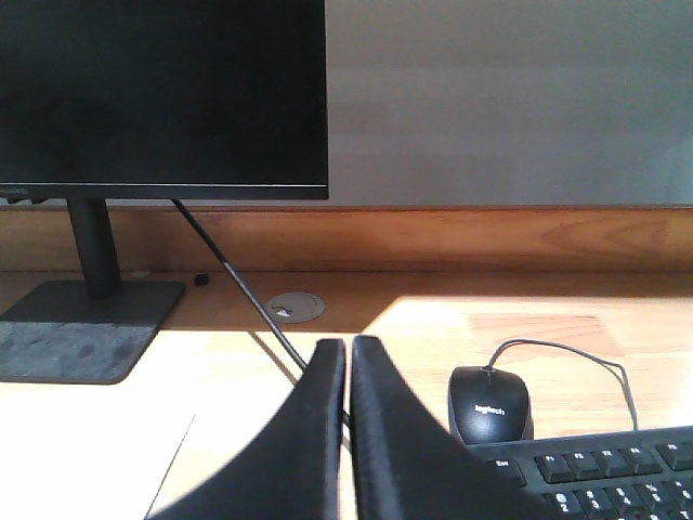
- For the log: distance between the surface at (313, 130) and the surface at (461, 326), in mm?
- 252 millimeters
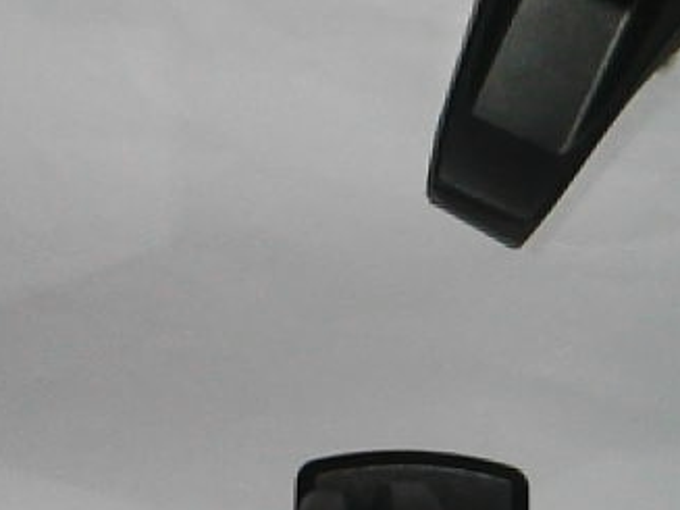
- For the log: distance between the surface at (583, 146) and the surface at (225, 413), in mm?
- 101 millimeters
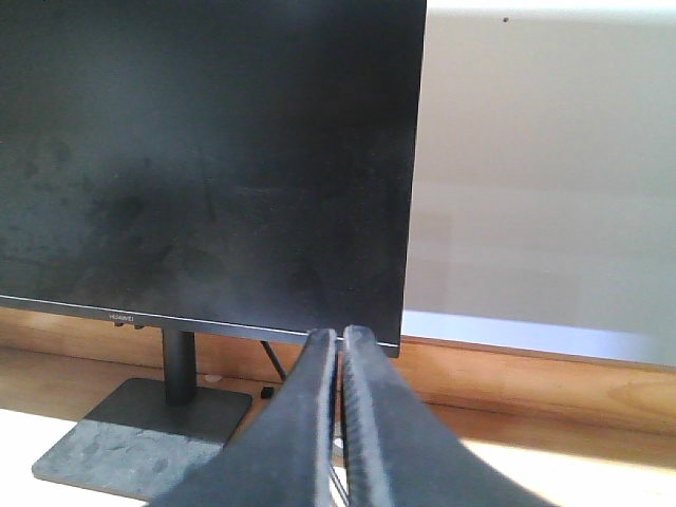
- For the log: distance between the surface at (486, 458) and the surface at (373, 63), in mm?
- 432 millimeters
